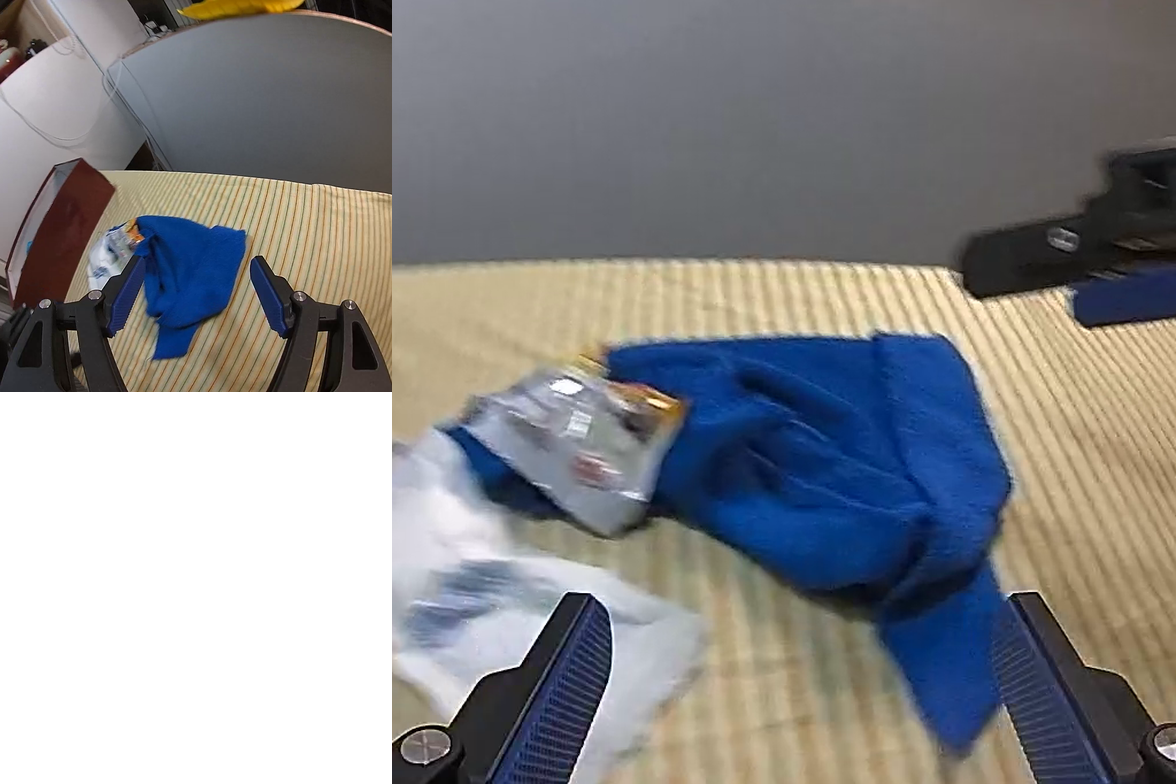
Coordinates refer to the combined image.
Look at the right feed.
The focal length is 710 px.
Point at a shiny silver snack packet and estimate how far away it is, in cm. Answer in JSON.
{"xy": [585, 448], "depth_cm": 22.3}
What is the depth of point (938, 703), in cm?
19.8
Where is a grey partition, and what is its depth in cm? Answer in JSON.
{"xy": [760, 92], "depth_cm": 54.8}
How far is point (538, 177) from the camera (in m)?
0.56
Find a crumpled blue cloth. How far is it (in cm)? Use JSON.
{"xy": [850, 460], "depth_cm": 24.4}
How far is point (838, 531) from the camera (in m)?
0.22
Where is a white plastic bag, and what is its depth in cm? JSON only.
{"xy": [470, 587], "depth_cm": 19.2}
